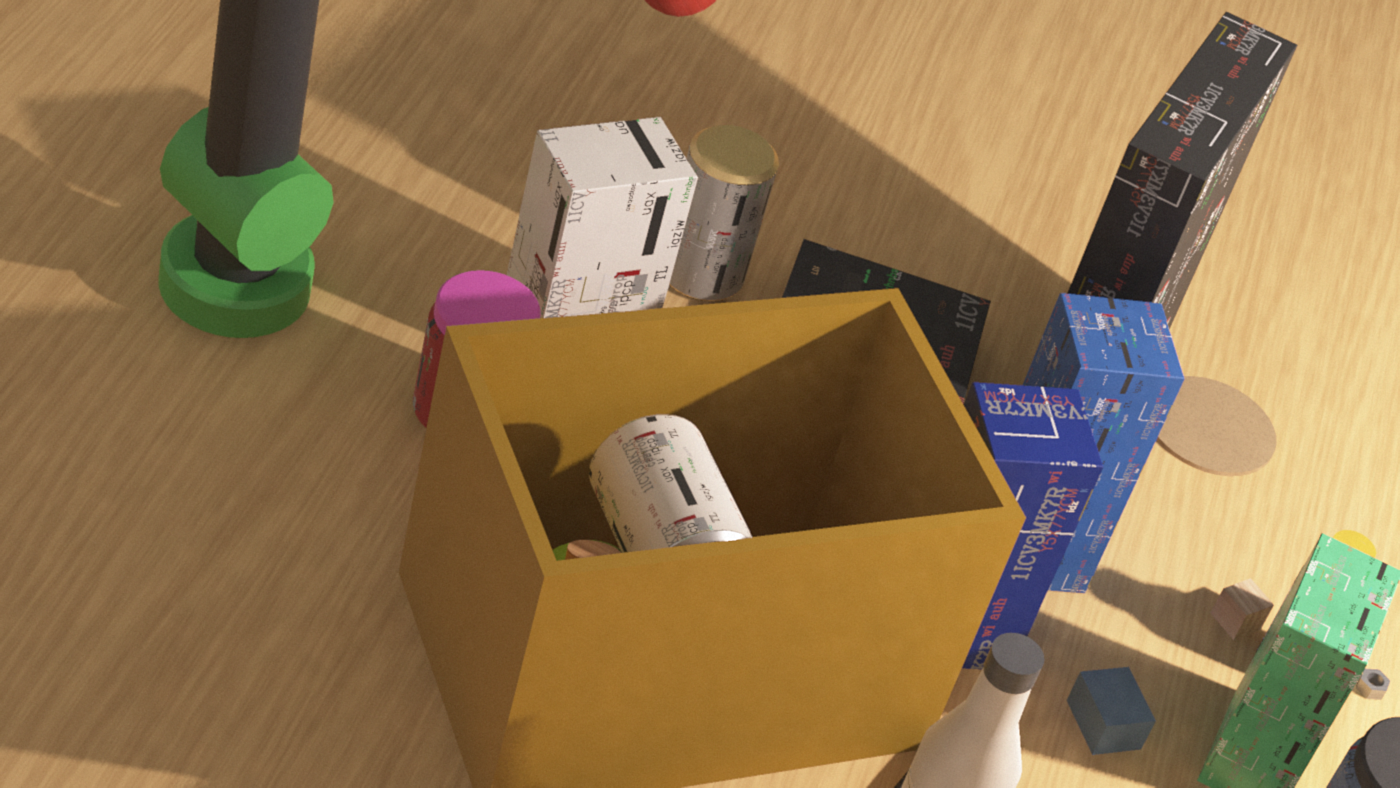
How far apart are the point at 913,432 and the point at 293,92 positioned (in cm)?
46.3

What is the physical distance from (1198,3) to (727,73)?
1.638 feet

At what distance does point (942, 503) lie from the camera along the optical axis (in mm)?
1620

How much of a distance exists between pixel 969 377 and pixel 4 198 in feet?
2.313

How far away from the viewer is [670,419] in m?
1.597

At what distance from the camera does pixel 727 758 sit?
1622 mm

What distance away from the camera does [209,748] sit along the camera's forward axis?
157.5 cm

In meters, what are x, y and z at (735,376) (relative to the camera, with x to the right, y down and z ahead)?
(0.022, -0.011, 1.664)

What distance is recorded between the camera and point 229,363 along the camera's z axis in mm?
1811

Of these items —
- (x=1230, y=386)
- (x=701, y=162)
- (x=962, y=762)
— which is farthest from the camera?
(x=1230, y=386)

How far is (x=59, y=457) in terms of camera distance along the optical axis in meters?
1.717

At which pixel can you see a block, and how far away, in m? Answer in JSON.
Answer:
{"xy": [1110, 710], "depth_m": 1.709}

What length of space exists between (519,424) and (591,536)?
0.134 meters

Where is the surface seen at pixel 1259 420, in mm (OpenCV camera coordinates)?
(424, 20, 1992)

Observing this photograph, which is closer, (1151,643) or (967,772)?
(967,772)

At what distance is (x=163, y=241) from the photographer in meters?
1.840

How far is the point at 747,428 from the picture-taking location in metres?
1.705

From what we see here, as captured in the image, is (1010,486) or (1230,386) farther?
(1230,386)

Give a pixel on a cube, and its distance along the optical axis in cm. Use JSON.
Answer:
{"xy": [1242, 609], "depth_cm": 180.8}
